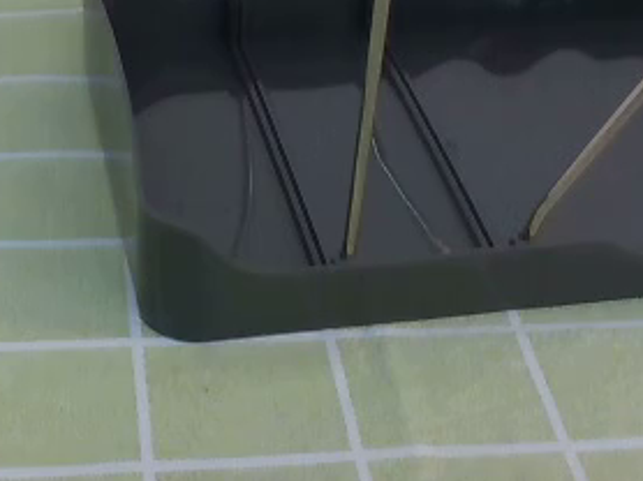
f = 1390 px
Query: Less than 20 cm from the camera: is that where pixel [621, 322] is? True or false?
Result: false
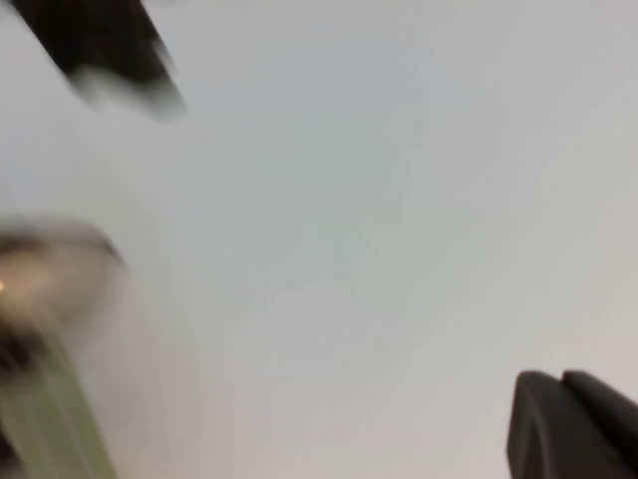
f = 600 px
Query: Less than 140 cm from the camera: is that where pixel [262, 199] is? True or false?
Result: true
